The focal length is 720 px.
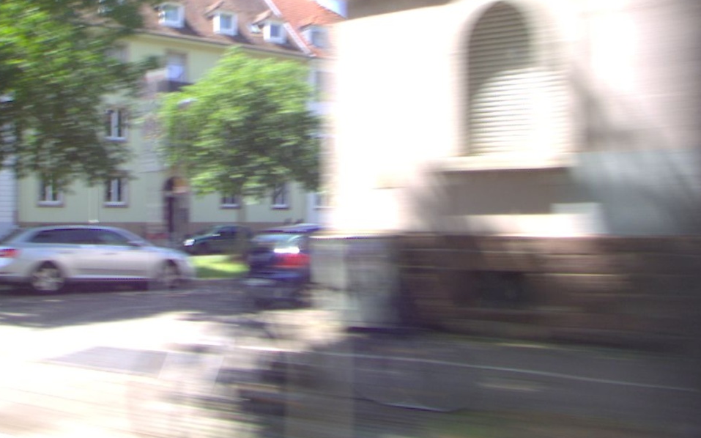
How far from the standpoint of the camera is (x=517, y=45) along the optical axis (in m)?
8.40

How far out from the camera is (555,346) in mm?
8081

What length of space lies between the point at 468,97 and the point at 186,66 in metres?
32.7

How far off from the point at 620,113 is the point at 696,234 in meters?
4.54

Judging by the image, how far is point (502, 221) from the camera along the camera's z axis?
27.5 ft

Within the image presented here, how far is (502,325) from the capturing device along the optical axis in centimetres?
826

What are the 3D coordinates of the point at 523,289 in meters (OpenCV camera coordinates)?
(1.85, 0.74, 8.34)

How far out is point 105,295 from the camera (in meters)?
14.1

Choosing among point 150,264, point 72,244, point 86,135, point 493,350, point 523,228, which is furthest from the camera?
point 86,135

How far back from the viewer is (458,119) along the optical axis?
8.60m

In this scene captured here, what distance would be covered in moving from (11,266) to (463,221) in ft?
31.9

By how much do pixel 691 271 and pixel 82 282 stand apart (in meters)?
13.3

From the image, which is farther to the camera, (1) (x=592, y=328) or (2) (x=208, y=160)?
(2) (x=208, y=160)

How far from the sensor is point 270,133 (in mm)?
22156

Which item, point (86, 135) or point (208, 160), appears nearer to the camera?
point (86, 135)

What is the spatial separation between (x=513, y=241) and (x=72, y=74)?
13620 mm

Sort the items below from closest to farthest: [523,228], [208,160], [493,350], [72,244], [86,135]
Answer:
1. [493,350]
2. [523,228]
3. [72,244]
4. [86,135]
5. [208,160]

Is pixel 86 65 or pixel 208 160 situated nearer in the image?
pixel 86 65

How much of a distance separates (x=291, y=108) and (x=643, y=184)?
1553 cm

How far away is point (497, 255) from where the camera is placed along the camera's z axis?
8.30 metres

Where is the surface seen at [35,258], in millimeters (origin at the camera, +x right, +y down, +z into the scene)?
(-6495, 808, 14051)

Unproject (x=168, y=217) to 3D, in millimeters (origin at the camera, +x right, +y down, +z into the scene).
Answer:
(-10210, -38, 39364)

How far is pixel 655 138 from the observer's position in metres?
7.78
